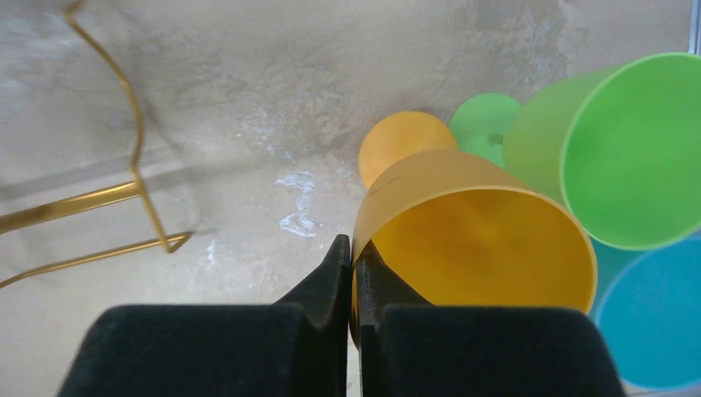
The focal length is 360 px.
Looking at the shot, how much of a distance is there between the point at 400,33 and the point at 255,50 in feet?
0.383

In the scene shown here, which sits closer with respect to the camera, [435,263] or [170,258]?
[435,263]

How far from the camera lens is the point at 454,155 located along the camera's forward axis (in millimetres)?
147

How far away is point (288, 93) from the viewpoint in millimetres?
292

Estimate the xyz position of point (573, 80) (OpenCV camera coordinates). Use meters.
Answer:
(0.104, -0.060, 0.171)

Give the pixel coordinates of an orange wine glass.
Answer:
[484, 248]

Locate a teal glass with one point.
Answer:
[653,322]

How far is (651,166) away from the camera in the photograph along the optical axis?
0.575 feet

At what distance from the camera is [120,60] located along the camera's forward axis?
0.907 feet

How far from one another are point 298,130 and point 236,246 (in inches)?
4.59

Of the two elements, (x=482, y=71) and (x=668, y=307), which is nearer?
(x=668, y=307)

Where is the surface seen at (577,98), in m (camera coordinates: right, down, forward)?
(0.094, -0.045, 0.152)

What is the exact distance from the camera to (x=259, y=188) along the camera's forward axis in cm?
30.8

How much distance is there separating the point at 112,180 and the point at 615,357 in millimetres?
372

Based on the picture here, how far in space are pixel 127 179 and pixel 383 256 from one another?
0.248 m

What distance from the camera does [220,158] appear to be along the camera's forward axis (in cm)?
29.9

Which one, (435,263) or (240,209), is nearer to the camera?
(435,263)

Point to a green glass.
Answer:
(628, 141)

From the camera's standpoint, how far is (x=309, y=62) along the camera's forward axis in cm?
28.8

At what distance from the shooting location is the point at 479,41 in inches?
11.56
